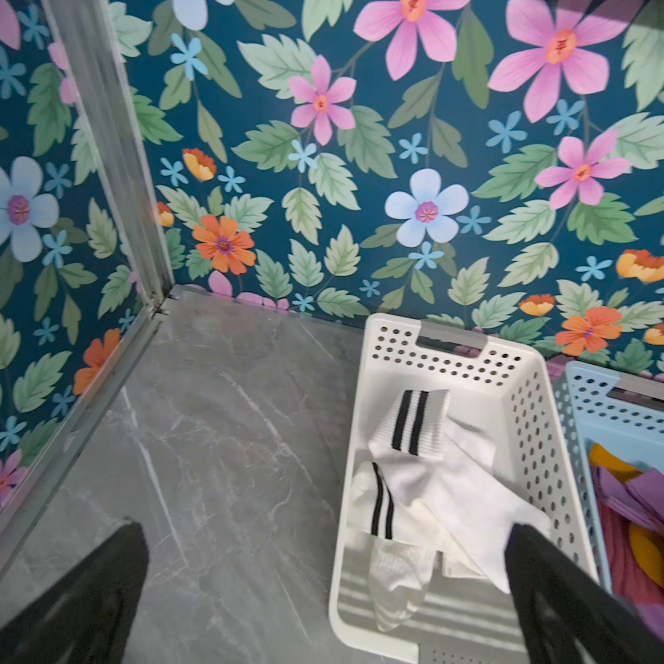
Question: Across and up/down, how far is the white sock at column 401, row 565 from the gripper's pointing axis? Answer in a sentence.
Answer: In the end effector's frame, pointing the fingers straight at the white sock at column 401, row 565 calls for a shift of 5.9 centimetres to the right and 22.8 centimetres down.

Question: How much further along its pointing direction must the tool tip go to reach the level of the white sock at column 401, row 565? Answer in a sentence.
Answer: In the pointing direction, the distance still to close between the jaws and the white sock at column 401, row 565 is 14.1 centimetres.

